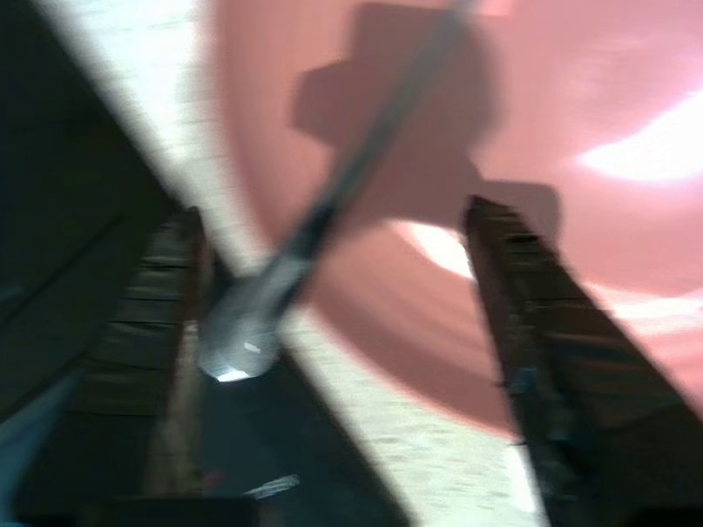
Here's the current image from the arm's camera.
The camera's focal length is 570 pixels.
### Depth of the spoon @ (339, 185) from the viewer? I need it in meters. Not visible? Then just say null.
~0.160 meters.

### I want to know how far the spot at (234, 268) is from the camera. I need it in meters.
~0.189 meters.

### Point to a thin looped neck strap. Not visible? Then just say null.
null

